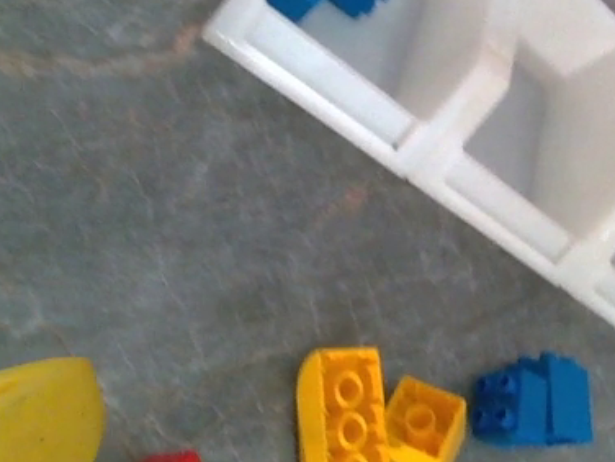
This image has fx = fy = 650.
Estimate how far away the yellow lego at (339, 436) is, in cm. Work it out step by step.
Actual size ~ 3.6 cm
Endpoints: (299, 441), (385, 432)
Size in pixels = sqrt((385 - 299)**2 + (441 - 432)**2) = 86 px
Depth = focal length * actual size / size in pixels = 650 * 3.6 / 86 = 27.2 cm
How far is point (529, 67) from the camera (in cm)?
47.7
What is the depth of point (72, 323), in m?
0.23
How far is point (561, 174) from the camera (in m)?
0.42
